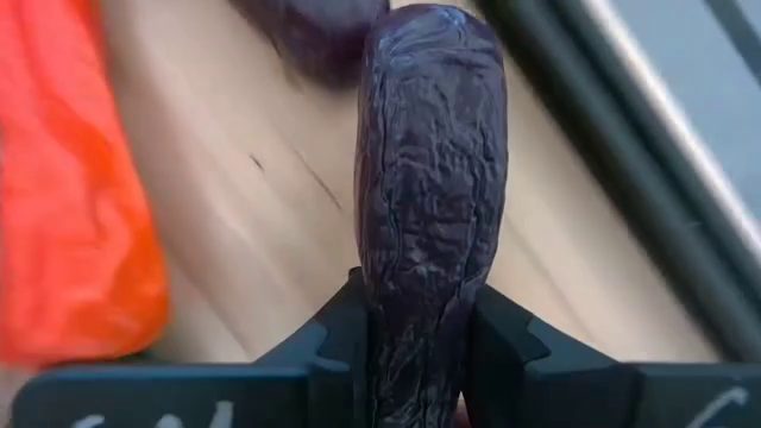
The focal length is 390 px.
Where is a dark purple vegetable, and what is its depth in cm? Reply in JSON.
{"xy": [429, 178], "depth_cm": 7.1}
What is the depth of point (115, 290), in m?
0.098
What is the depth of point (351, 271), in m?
0.130
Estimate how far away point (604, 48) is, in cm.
12.9
